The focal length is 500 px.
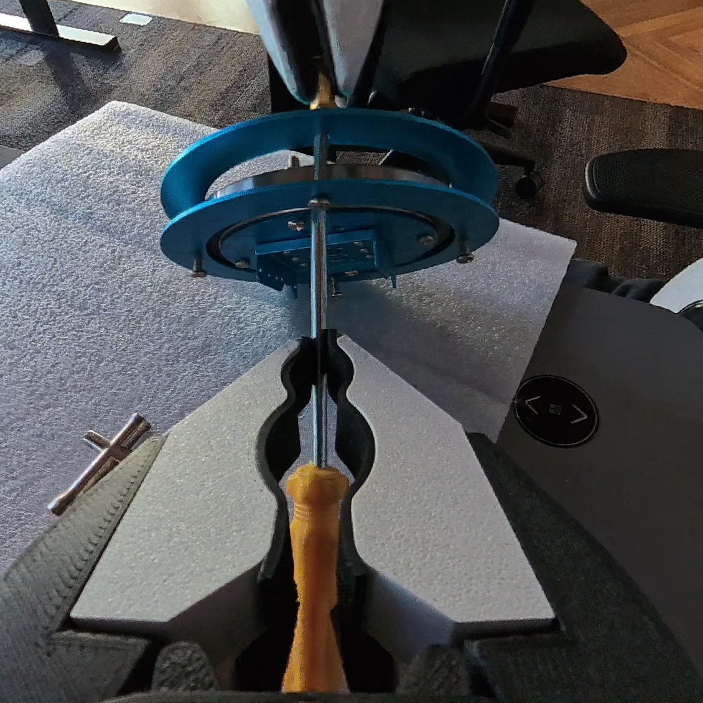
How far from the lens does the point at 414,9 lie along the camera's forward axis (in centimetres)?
101.8

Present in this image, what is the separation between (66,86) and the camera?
1696mm

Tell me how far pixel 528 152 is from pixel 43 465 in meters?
1.64

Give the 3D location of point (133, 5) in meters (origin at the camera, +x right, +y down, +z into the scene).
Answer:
(-0.880, -1.376, 2.060)

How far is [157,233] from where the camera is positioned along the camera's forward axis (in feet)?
0.88

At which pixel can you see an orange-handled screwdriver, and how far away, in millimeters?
[314, 551], 132 millimeters

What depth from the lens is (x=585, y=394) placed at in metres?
0.22

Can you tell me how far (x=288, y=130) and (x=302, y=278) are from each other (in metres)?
0.07

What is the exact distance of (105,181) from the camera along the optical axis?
29.1 centimetres

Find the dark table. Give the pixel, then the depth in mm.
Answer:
[631, 435], 210 mm

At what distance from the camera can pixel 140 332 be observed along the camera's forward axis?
22.7cm

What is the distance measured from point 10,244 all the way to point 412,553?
27.9 cm

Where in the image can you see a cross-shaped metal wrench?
(101, 461)

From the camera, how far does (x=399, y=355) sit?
227 mm

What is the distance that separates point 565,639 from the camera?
0.06m

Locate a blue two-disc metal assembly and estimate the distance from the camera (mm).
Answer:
(191,234), 158 mm

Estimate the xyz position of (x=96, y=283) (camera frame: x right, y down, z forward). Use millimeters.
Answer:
(-127, -33, 244)

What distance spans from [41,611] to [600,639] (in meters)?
0.07
